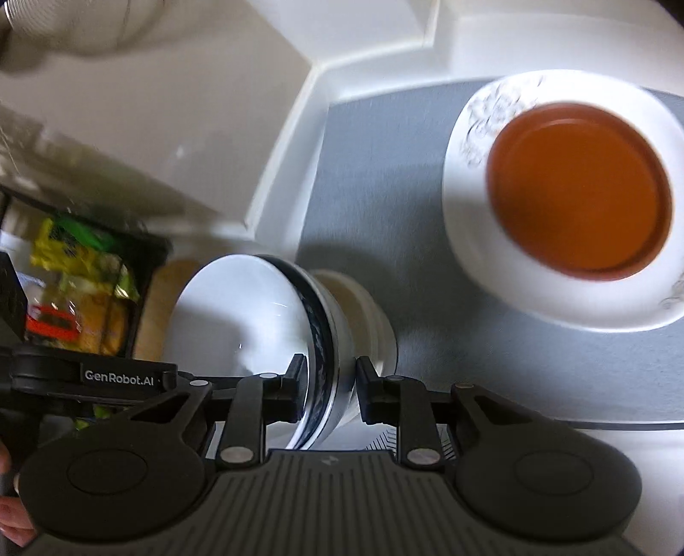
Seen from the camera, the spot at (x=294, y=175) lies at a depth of 321 millimeters.
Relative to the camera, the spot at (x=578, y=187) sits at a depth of 176 millimeters.
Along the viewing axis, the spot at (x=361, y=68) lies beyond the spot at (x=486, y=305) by 87 millimeters.
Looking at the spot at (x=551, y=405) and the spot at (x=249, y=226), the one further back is the spot at (x=249, y=226).
